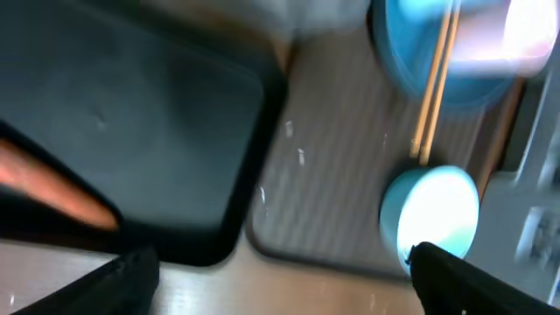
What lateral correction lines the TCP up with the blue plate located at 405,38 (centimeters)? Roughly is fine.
It comes to 14 cm right.
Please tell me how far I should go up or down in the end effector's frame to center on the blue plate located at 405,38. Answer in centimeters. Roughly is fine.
Move 5 cm up.
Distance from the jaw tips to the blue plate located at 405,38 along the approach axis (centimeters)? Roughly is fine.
28 cm in the pointing direction.
